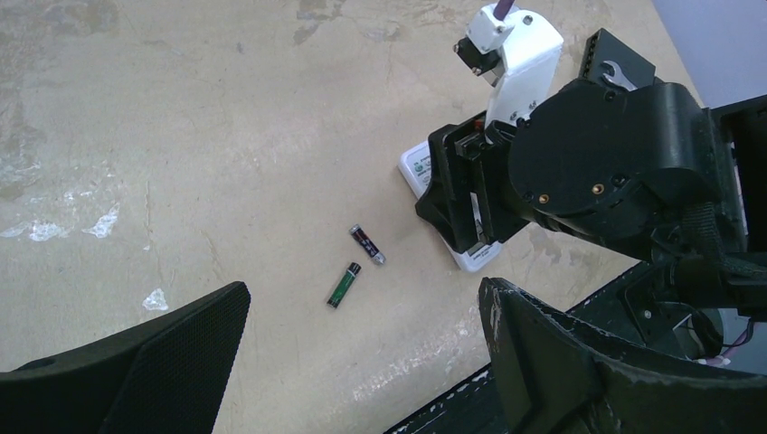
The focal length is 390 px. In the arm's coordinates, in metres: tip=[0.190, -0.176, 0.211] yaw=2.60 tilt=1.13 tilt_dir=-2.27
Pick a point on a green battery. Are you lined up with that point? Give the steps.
Green battery: at (353, 270)
Going straight down, the gripper lands at: (302, 305)
Error right in the image ≈ 0.041 m
Error up in the image ≈ 0.031 m
Image right, in the arm's axes = (cos(yaw), sin(yaw)) = (cos(2.60), sin(2.60)) = (-0.857, 0.516)
Image up, in the arm's axes = (-sin(yaw), cos(yaw)) = (-0.516, -0.857)
Move = error right × image right + error up × image up = 0.041 × (-0.857, 0.516) + 0.031 × (-0.516, -0.857) = (-0.051, -0.005) m
Goal = tip + move = (0.190, -0.176) + (-0.051, -0.005) = (0.139, -0.181) m
Distance to move = √((-0.051)² + (-0.005)²) = 0.051 m
Lined up (within 0.02 m)? 0.051 ≥ 0.02, so no
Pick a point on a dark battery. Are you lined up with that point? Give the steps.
Dark battery: at (355, 231)
Going straight down, the gripper lands at: (302, 305)
Error right in the image ≈ 0.042 m
Error up in the image ≈ 0.066 m
Image right, in the arm's axes = (cos(yaw), sin(yaw)) = (cos(2.60), sin(2.60)) = (-0.857, 0.516)
Image up, in the arm's axes = (-sin(yaw), cos(yaw)) = (-0.516, -0.857)
Move = error right × image right + error up × image up = 0.042 × (-0.857, 0.516) + 0.066 × (-0.516, -0.857) = (-0.070, -0.035) m
Goal = tip + move = (0.190, -0.176) + (-0.070, -0.035) = (0.120, -0.211) m
Distance to move = √((-0.070)² + (-0.035)²) = 0.078 m
Lined up (within 0.02 m)? 0.078 ≥ 0.02, so no
